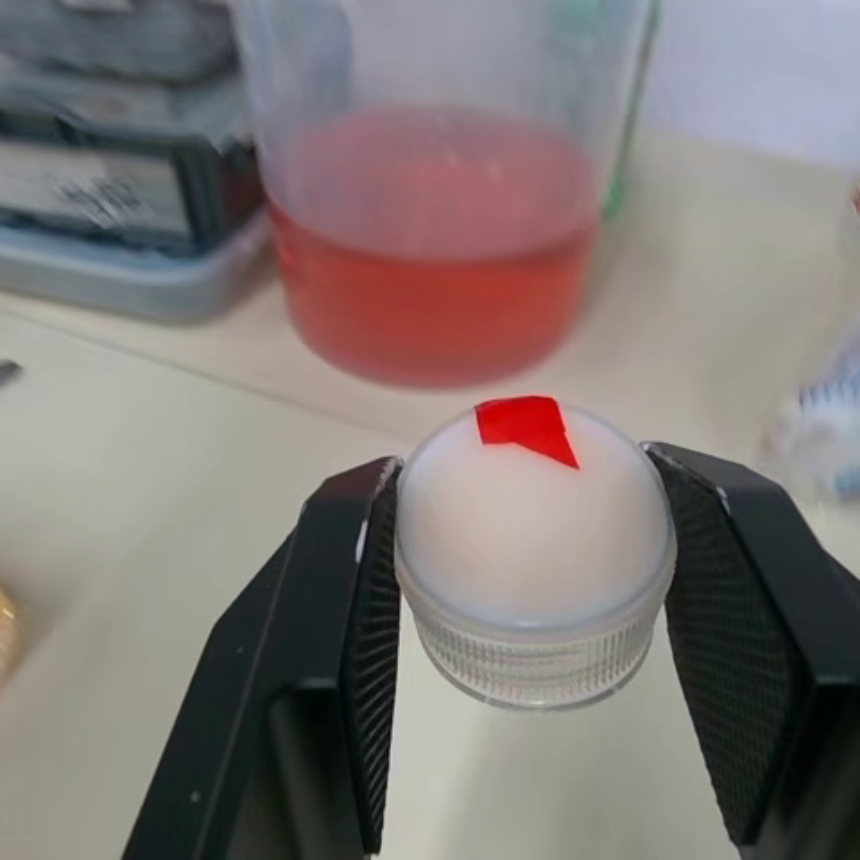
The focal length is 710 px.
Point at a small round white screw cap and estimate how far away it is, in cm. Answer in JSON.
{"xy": [531, 547], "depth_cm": 8.0}
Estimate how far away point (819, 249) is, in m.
0.453
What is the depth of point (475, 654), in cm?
8.1
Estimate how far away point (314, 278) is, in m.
0.308
